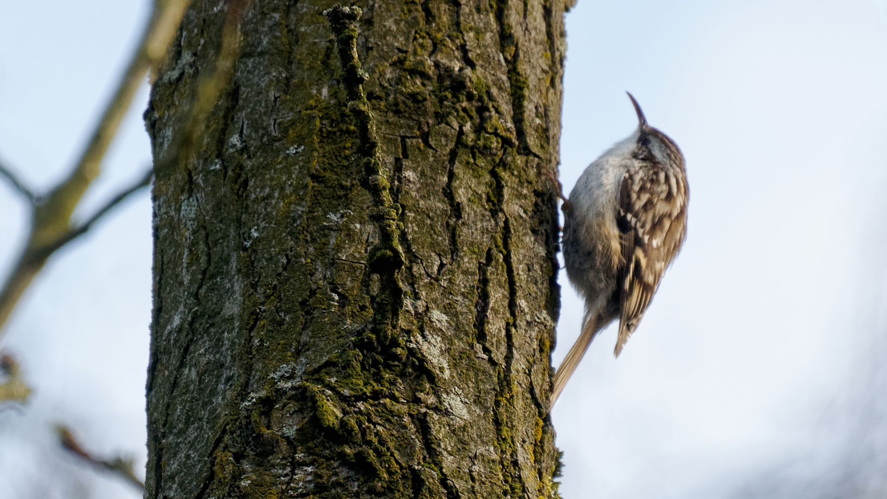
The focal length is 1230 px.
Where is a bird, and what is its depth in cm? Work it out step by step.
Position in the image: (622, 233)
Edge pixels: (553, 406), (651, 127)
Apparent size = √((651 - 553)² + (406 - 127)²) = 296 px
Real size ≈ 10.5 cm
Distance = focal length · real size / apparent size = 1230 · 10.5 / 296 = 43.6 cm
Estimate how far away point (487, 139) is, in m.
0.308
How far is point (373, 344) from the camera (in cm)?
27.4
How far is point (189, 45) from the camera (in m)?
0.319
